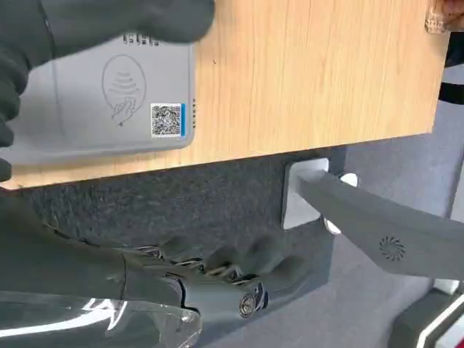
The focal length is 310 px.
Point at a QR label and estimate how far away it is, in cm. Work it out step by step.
Position in the image: (164, 112)
Edge pixels: (166, 104), (166, 137)
Span in pixels = 137 - 104 = 33 px
True span ≈ 2.2 cm
Distance = focal length × true span / span in pixels = 310 × 2.2 / 33 = 20.7 cm
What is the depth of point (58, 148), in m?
0.17
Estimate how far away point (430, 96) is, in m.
0.49
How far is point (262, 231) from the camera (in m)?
1.47
